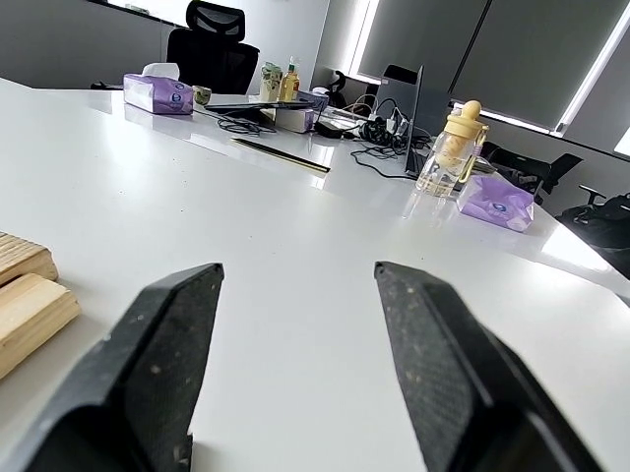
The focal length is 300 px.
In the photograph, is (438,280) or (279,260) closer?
(438,280)

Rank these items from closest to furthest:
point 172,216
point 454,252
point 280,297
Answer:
point 280,297, point 172,216, point 454,252

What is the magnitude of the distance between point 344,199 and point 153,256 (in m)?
0.319

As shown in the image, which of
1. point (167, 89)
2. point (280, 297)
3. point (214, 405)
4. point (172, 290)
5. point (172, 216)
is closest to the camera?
point (172, 290)

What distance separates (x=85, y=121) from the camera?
49.6 centimetres

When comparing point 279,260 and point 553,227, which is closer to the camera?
point 279,260

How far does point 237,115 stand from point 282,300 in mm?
750

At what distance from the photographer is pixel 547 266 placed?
45.1 centimetres

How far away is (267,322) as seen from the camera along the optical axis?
21.7 cm

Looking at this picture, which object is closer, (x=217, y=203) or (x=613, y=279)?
(x=217, y=203)

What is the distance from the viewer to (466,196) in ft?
1.966

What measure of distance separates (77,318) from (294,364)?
136mm

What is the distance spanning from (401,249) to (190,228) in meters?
0.252

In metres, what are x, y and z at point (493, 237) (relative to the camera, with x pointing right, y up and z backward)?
(0.321, 0.026, -0.513)

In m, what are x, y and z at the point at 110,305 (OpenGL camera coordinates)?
(-0.128, -0.034, -0.197)

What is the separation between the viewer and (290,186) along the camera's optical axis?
1.571 ft

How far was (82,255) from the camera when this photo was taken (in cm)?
22.9

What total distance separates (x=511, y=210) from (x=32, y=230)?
27.38 inches

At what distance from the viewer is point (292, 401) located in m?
0.169

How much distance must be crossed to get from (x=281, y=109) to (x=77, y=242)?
0.697 meters

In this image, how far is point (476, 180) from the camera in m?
0.595

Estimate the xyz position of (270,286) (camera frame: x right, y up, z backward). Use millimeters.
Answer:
(-31, -29, -253)

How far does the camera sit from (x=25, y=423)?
0.128 m
